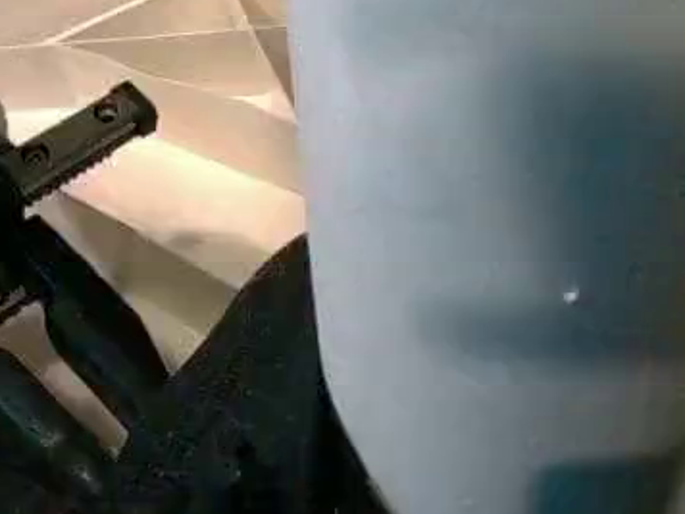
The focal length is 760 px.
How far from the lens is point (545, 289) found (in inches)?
2.15

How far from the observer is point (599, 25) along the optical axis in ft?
0.146

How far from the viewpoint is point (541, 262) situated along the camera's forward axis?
5.4 cm

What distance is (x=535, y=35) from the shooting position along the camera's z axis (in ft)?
0.149

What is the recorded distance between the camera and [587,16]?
0.145ft

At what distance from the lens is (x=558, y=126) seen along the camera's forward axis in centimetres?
4.8

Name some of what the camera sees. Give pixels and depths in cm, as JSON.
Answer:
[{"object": "leg", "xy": [576, 124], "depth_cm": 4.8}]

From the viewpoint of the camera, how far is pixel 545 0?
0.145 feet

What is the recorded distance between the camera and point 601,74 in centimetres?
4.6
